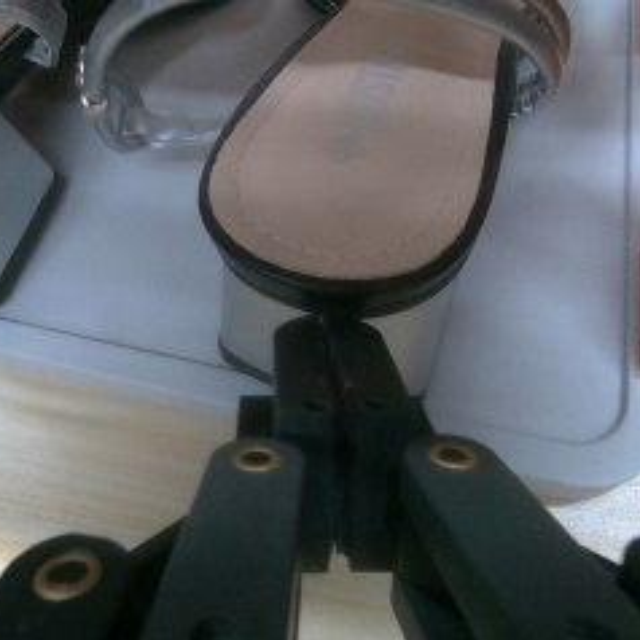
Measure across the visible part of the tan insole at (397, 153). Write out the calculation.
Real span: about 4.5 cm
Endpoints: (254, 105), (478, 180)
Span in pixels = sqrt((478 - 254)^2 + (180 - 105)^2) = 236 px
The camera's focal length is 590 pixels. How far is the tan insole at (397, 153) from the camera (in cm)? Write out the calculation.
Distance from the camera = focal length * real span / span in pixels = 590 * 4.5 / 236 = 11.2 cm
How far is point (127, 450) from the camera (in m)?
0.148
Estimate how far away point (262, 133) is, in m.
0.109
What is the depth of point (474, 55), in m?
0.119
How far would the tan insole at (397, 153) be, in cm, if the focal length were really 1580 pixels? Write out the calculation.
Distance from the camera = focal length * real span / span in pixels = 1580 * 4.5 / 236 = 30.1 cm
